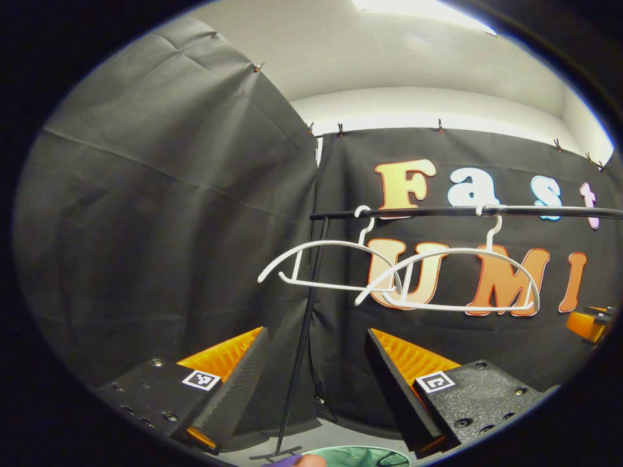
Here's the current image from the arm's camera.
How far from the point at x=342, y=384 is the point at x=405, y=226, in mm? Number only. 595
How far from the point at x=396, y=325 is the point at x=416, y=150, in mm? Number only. 669
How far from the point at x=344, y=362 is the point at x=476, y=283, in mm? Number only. 454
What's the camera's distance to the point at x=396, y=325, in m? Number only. 0.474
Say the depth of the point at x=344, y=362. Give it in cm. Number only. 51.3
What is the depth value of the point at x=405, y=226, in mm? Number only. 525
